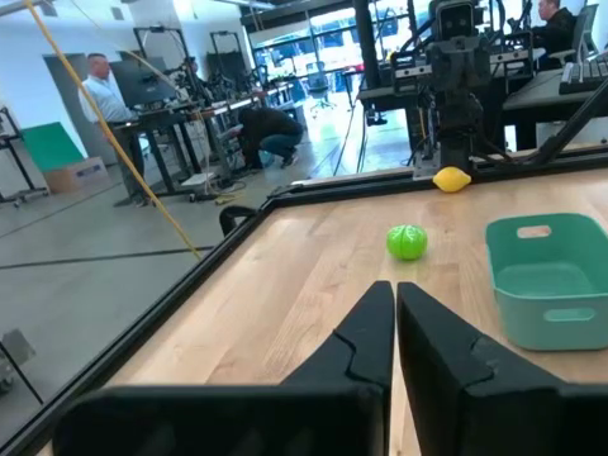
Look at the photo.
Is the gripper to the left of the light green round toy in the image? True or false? true
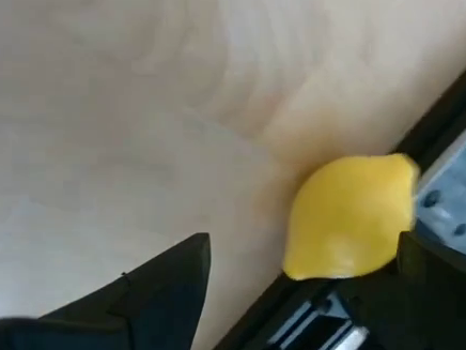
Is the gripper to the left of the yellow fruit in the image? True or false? true
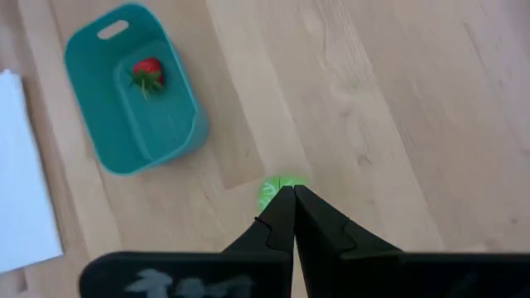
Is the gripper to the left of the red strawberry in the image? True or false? false
